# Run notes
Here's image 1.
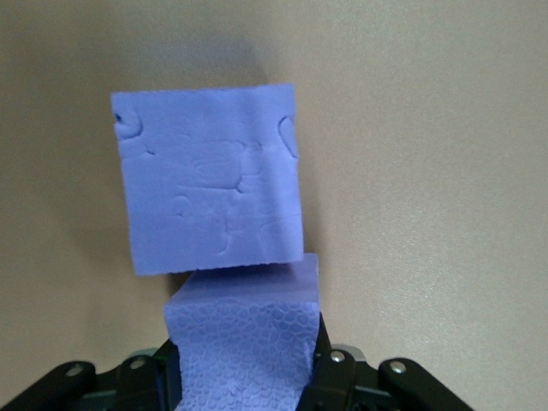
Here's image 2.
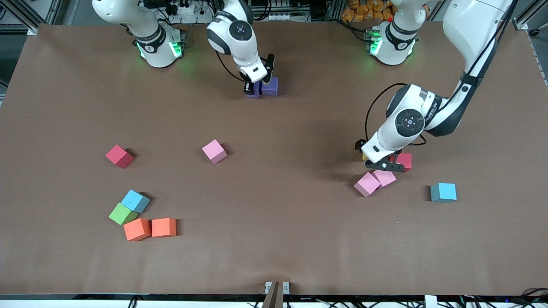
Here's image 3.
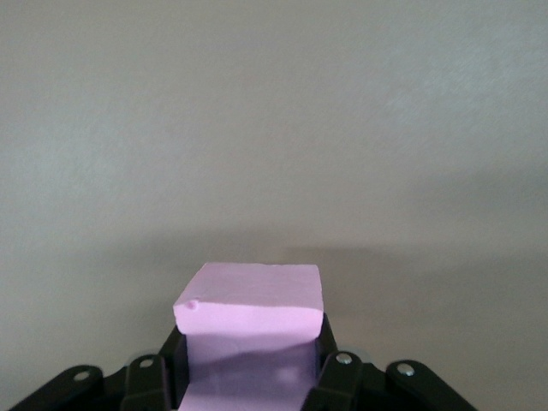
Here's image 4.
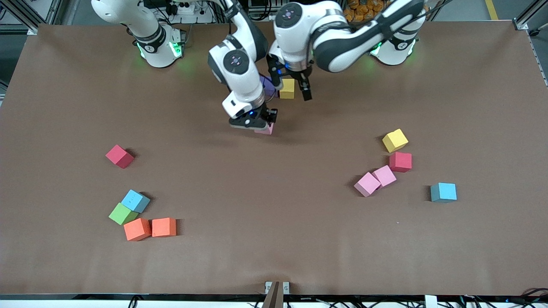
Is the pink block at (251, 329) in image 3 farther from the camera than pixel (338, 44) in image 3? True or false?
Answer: False.
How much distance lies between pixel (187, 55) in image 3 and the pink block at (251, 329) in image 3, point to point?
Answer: I'd say 8 in.
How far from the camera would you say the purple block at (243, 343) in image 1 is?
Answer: Its depth is about 5 in.
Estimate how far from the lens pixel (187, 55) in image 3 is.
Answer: I'd estimate 10 in.
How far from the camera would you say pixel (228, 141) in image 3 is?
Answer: Depth: 10 in.
